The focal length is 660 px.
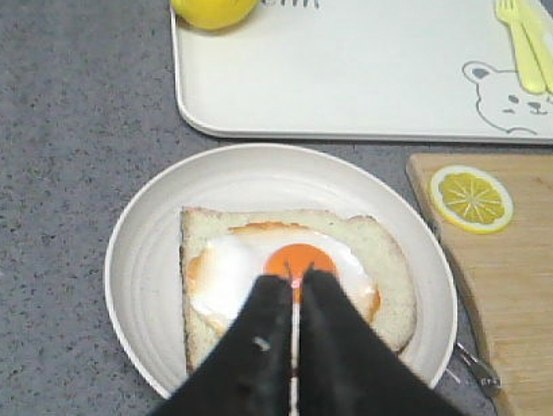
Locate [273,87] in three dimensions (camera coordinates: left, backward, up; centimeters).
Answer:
(0.3, -51.4, 9.5)

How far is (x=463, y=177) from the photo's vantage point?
0.460 m

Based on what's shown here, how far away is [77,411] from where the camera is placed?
0.332 metres

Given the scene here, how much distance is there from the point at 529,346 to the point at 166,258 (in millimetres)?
215

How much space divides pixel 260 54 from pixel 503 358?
0.301 meters

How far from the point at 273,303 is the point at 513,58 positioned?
558 mm

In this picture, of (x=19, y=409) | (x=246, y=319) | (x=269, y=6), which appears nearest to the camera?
(x=246, y=319)

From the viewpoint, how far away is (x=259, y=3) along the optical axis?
1.924 feet

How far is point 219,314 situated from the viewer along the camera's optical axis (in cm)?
35.2

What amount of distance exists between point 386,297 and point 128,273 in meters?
0.146

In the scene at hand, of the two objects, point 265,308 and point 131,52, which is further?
point 131,52

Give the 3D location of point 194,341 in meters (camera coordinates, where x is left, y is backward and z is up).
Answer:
(0.042, -0.347, -0.068)

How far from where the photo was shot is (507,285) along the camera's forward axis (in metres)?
0.410

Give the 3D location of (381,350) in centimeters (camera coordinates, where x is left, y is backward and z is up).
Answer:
(-1.4, -9.0, -1.9)

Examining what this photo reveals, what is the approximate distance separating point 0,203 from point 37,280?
61 millimetres

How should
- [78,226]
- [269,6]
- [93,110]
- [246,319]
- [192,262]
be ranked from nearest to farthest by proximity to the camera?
[246,319] → [192,262] → [78,226] → [93,110] → [269,6]

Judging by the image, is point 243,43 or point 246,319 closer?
point 246,319

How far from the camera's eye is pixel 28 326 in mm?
356

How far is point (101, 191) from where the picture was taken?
1.381 ft

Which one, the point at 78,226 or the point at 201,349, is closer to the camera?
the point at 201,349

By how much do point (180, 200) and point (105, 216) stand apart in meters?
0.046

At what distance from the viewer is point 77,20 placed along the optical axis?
0.528 metres

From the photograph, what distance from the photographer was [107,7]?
0.546 metres
